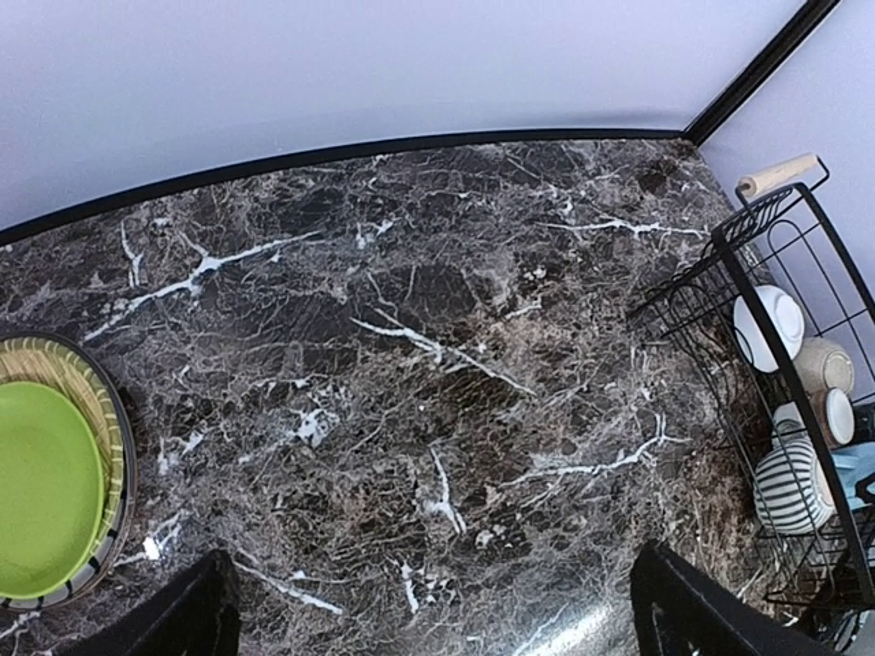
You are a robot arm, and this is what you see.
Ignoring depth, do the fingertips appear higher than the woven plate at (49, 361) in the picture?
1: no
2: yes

1

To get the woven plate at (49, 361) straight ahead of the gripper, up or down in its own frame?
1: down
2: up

1

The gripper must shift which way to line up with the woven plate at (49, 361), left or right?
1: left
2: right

1

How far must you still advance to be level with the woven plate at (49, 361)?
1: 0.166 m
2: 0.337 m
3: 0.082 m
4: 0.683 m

1

